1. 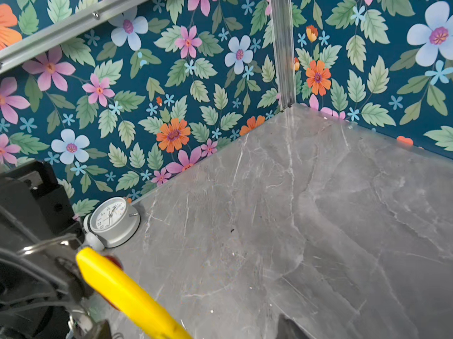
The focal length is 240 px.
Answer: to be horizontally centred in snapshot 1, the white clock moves right.
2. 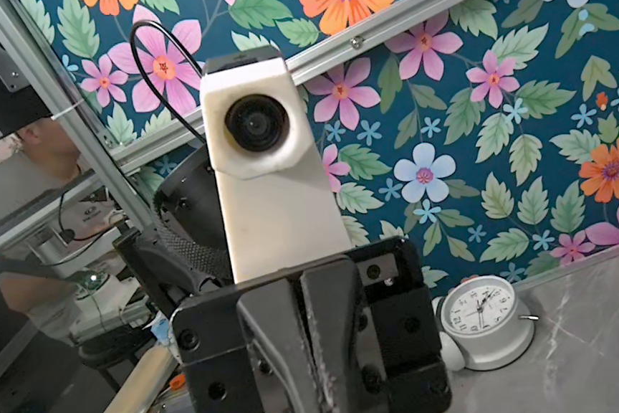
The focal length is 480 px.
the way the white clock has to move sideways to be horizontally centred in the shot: left.
